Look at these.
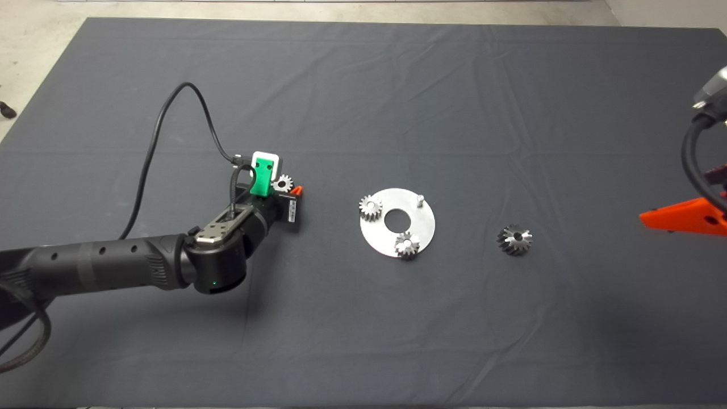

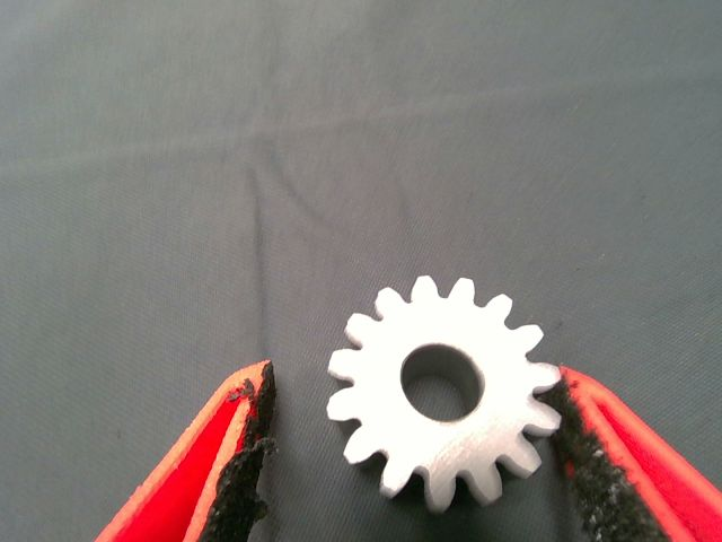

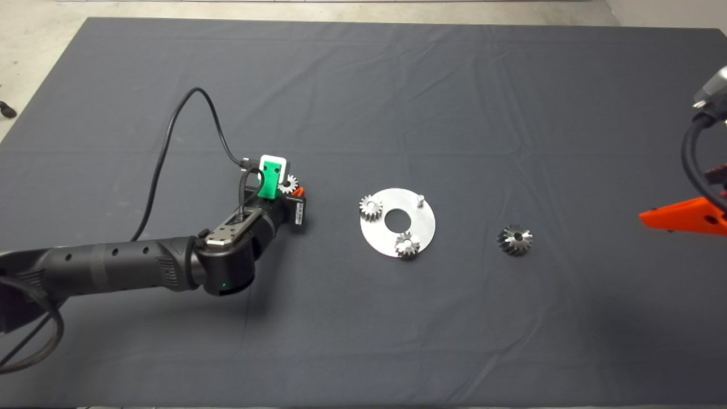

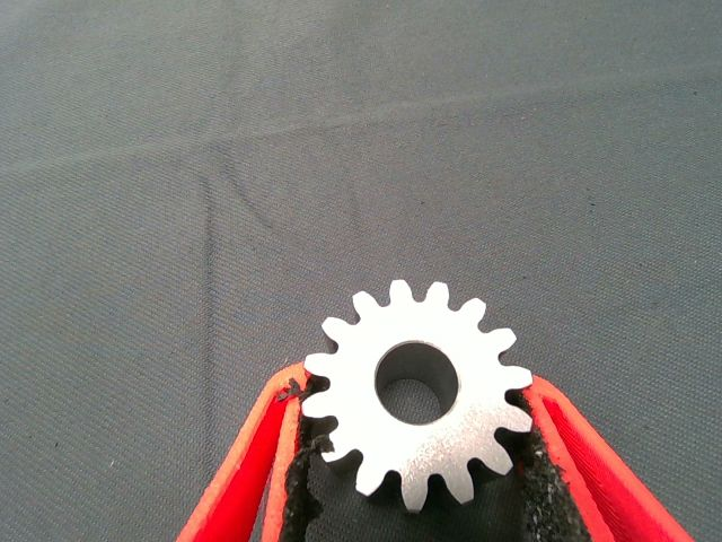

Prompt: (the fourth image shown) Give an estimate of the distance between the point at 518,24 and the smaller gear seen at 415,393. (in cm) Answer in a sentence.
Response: The point at 518,24 and the smaller gear seen at 415,393 sit about 14.9 centimetres from each other.

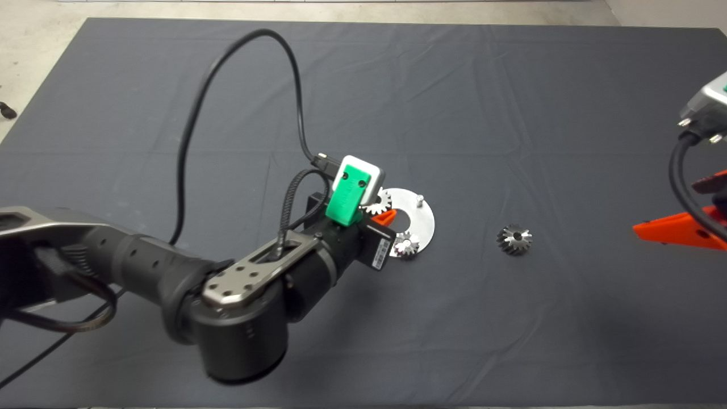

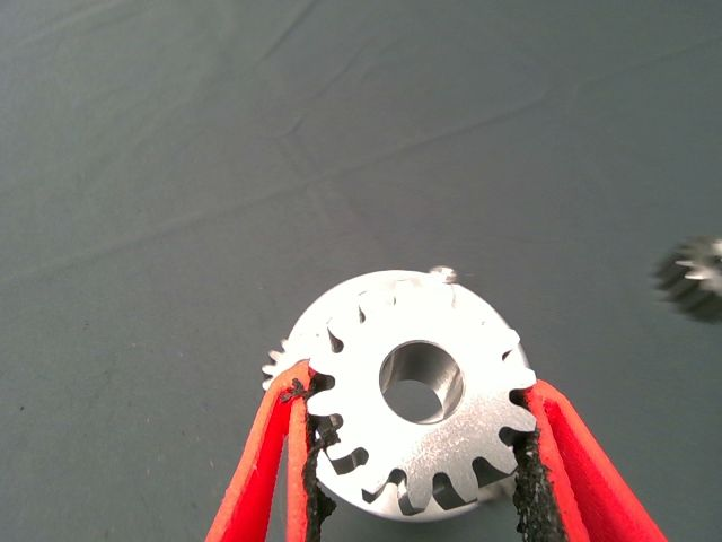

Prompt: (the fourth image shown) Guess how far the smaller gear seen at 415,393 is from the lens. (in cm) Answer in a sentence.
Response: The distance between the lens and the smaller gear seen at 415,393 is 10.0 centimetres.

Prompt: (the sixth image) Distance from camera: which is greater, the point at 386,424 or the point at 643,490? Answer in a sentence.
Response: In terms of distance to the camera, between the point at 386,424 and the point at 643,490 the larger belongs to the point at 643,490.

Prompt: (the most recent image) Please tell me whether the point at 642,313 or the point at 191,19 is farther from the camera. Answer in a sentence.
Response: Between the point at 642,313 and the point at 191,19, the object deeper in the scene is the point at 191,19.

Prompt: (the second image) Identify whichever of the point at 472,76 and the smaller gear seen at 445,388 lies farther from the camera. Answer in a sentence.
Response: Of the point at 472,76 and the smaller gear seen at 445,388, the more remote from the camera is the point at 472,76.

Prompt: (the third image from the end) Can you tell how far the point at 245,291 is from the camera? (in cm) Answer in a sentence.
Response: The point at 245,291 lies at roughly 12.0 centimetres from the camera.

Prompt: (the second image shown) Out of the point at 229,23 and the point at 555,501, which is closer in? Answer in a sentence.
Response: Of the two, the point at 229,23 and the point at 555,501, the one nearest the camera is the point at 555,501.

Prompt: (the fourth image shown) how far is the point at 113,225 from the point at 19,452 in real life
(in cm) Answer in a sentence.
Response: The estimated distance from the point at 113,225 to the point at 19,452 is 6.4 centimetres.

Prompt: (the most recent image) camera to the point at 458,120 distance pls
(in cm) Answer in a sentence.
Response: The point at 458,120 is at a depth of 36.4 centimetres.

